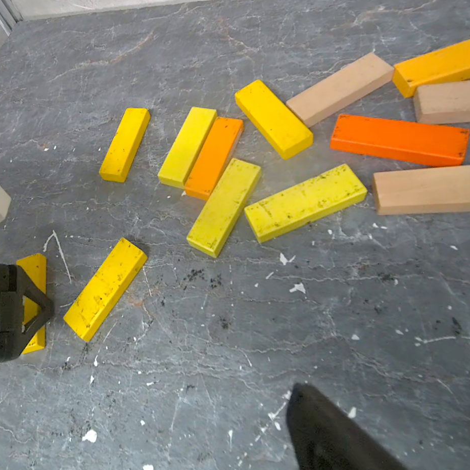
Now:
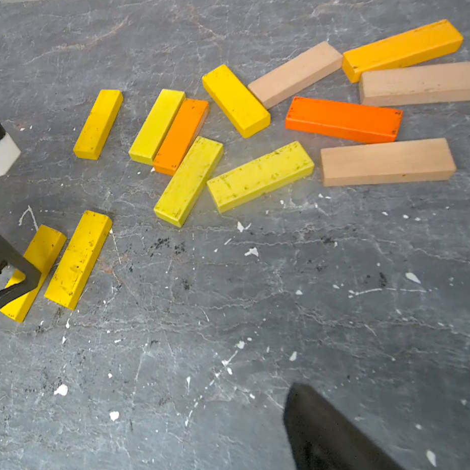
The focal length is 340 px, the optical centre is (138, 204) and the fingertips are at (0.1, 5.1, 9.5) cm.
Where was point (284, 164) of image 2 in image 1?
[332, 190]
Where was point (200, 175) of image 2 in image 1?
[237, 201]
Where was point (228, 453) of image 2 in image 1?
out of view
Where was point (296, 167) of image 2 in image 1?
[346, 193]
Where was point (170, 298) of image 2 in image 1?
[207, 337]
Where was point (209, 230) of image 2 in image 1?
[249, 262]
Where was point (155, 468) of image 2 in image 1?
out of view
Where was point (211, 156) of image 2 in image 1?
[248, 180]
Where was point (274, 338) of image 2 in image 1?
[328, 390]
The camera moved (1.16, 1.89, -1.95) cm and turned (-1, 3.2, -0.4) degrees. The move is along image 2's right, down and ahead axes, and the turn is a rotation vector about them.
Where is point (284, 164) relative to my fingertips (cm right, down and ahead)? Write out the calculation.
In image 1: (332, 190)
Lens distortion: small
Corrected for the turn = (332, 190) rotated by (1, -3.2, 0.4) degrees = (308, 186)
Parallax in x = 308 - 284 = 24 px
Pixels from centre = 308 - 138 = 170 px
Depth = (focal length × move right - pixels from centre × move ahead) / parallax = (340 × 1.16 - 170 × (-1.95)) / 24 = (394.4 - (-331.5)) / 24 = 725.9 / 24 = 30.2 cm
Right of the camera ≈ 13.1 cm
Down from the camera ≈ -3.4 cm
Offset = (right, down, depth) - fingertips = (13.1, -3.4, 30.2) - (0.1, 5.1, 9.5) = (13.0, -8.5, 20.7) cm
Between the fingers? no
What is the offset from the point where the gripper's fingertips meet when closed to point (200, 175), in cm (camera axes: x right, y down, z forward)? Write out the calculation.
In image 1: (237, 201)
Lens distortion: small, but non-square pixels can throw off triangulation
Depth ≈ 32.8 cm
Right of the camera ≈ 6.0 cm
Down from the camera ≈ -2.6 cm
Offset = (right, down, depth) - fingertips = (6.0, -2.6, 32.8) - (0.1, 5.1, 9.5) = (5.9, -7.7, 23.3) cm
Between the fingers? no
